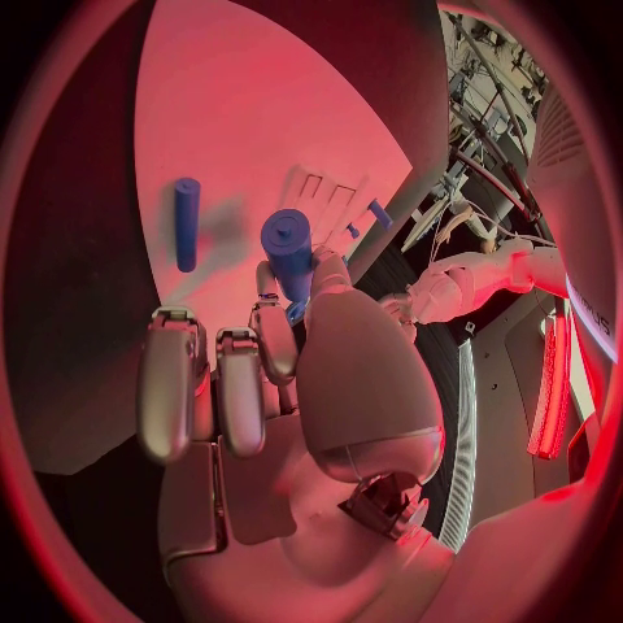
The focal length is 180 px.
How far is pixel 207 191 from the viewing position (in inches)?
3.53

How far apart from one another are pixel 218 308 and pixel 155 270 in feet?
0.320

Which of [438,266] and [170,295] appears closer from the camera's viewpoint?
[170,295]

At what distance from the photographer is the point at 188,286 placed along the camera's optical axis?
0.437ft

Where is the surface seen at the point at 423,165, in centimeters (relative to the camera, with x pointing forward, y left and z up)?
(29.2, -26.7, 26.6)

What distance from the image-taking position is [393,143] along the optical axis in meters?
0.175

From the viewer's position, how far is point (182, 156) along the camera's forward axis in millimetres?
64

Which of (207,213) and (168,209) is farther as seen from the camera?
(207,213)

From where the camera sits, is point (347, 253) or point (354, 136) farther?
point (347, 253)

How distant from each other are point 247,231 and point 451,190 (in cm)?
144.7

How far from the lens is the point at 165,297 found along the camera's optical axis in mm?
119

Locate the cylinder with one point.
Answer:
[290,248]

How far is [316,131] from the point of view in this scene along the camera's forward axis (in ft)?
0.352

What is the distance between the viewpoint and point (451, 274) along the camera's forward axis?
0.950 feet

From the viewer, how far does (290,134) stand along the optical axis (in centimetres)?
9.8

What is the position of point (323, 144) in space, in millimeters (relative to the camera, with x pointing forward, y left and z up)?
(122, -14, 112)

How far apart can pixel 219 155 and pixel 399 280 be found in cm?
211.7

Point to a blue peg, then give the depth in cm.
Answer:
[187,225], 8.1 cm

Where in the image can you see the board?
(248, 117)

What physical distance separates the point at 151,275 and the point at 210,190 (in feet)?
0.223
